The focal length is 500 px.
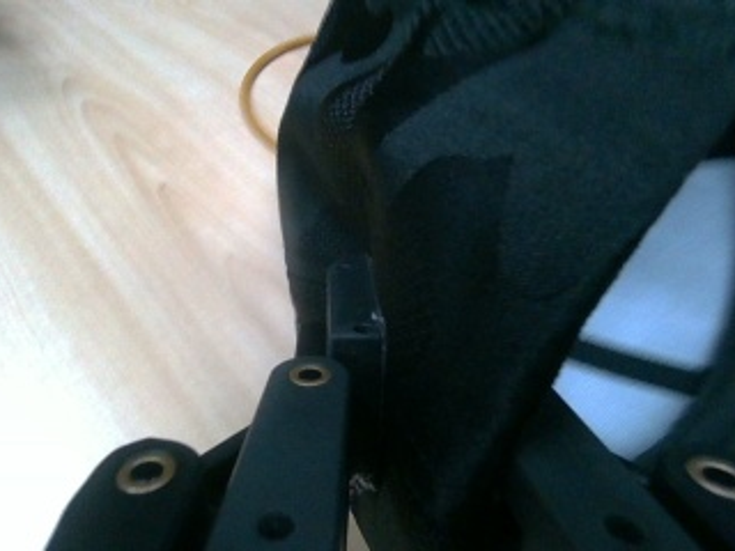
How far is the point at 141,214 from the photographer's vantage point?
0.228 metres

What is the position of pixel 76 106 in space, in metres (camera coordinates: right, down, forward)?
(-0.166, -0.096, 0.271)

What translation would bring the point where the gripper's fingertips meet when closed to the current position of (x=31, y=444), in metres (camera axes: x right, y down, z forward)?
(-0.113, 0.050, 0.046)

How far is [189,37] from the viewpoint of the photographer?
334mm

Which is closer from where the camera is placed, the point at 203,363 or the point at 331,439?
the point at 331,439

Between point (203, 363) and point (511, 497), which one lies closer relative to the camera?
point (511, 497)

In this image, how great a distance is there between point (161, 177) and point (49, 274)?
0.239 ft

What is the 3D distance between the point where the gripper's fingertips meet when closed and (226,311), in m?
0.107

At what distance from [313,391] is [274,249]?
16.2 centimetres

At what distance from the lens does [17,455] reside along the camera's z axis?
155 mm

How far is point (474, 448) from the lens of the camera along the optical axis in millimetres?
67

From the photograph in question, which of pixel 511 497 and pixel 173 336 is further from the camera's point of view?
pixel 173 336

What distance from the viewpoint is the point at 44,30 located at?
1.038ft

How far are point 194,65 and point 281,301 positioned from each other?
0.195m

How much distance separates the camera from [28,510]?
0.480ft

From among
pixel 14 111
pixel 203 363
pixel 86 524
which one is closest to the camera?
pixel 86 524

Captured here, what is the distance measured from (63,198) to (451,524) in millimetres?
234

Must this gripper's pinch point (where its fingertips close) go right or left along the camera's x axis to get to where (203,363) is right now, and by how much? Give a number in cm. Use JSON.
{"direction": "left", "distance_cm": 6.2}

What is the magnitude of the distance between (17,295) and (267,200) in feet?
0.381

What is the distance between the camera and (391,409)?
0.082m

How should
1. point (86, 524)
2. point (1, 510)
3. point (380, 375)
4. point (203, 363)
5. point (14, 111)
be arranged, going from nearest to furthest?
point (86, 524), point (380, 375), point (1, 510), point (203, 363), point (14, 111)

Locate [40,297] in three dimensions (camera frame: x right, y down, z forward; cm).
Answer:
(-13.4, 0.9, 19.3)

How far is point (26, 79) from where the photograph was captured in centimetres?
28.1

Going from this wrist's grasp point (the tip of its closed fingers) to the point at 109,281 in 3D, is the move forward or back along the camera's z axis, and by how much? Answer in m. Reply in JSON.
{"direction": "forward", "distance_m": 0.090}

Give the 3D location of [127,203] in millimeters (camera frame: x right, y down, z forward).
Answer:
(-116, -35, 231)

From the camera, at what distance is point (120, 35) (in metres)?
0.324

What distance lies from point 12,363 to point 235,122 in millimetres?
170
